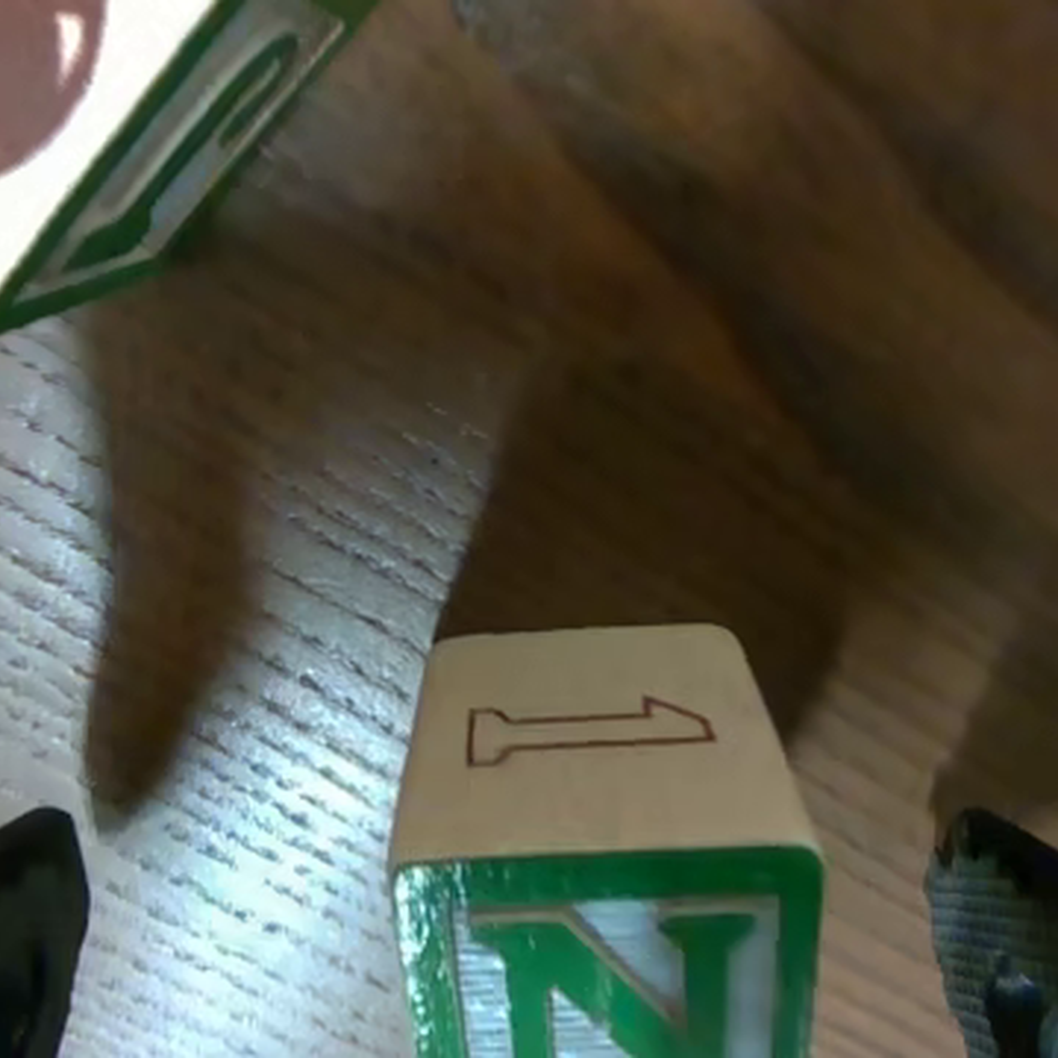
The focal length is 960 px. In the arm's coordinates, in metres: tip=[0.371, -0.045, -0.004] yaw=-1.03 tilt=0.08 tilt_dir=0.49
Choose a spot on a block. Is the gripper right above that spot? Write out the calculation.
Block: pixel (606, 877)
Where the gripper would land: (492, 829)
Offset right in the image ≈ 0.008 m
Offset up in the image ≈ 0.021 m, after correcting for the viewing angle (in raw pixels, the point is below the landing spot)
Image right, in the arm's axes = (cos(yaw), sin(yaw)) = (cos(-1.03), sin(-1.03)) = (0.515, -0.857)
Image up, in the arm's axes = (-sin(yaw), cos(yaw)) = (0.857, 0.515)
Move = offset right × image right + offset up × image up = 0.008 × (0.515, -0.857) + 0.021 × (0.857, 0.515) = (0.022, 0.004) m
Goal = tip + move = (0.371, -0.045) + (0.022, 0.004) = (0.393, -0.041) m
Distance to move = √(0.022² + 0.004²) = 0.022 m
Lined up (within 0.02 m)? 0.022 ≥ 0.02, so no
